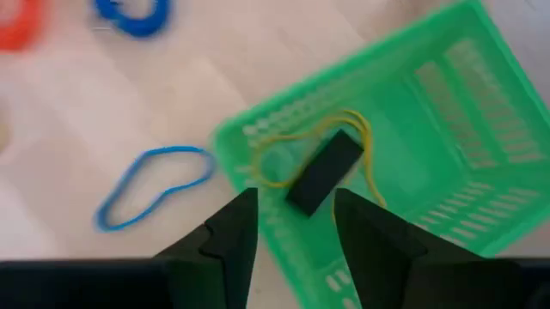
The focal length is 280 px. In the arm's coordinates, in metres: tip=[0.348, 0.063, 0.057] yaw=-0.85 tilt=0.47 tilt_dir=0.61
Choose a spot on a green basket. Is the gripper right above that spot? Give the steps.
Green basket: pixel (447, 112)
Spot straight below the gripper: (284, 194)
Error right in the image ≈ 0.108 m
Error up in the image ≈ 0.054 m
Image right, in the arm's axes = (cos(yaw), sin(yaw)) = (cos(-0.85), sin(-0.85)) = (0.660, -0.751)
Image up, in the arm's axes = (-sin(yaw), cos(yaw)) = (0.751, 0.660)
Move = error right × image right + error up × image up = 0.108 × (0.660, -0.751) + 0.054 × (0.751, 0.660) = (0.112, -0.045) m
New position = tip + move = (0.348, 0.063) + (0.112, -0.045) = (0.460, 0.018) m
Distance to move = √(0.112² + (-0.045)²) = 0.121 m
Lined up (within 0.02 m)? 0.121 ≥ 0.02, so no
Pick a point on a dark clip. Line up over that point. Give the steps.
Dark clip: pixel (324, 171)
Spot straight below the gripper: (284, 194)
Error right in the image ≈ 0.025 m
Error up in the image ≈ 0.014 m
Image right, in the arm's axes = (cos(yaw), sin(yaw)) = (cos(-0.85), sin(-0.85)) = (0.660, -0.751)
Image up, in the arm's axes = (-sin(yaw), cos(yaw)) = (0.751, 0.660)
Move = error right × image right + error up × image up = 0.025 × (0.660, -0.751) + 0.014 × (0.751, 0.660) = (0.027, -0.010) m
New position = tip + move = (0.348, 0.063) + (0.027, -0.010) = (0.375, 0.053) m
Distance to move = √(0.027² + (-0.010)²) = 0.029 m
Already lined up (within 0.02 m)? 0.029 ≥ 0.02, so no
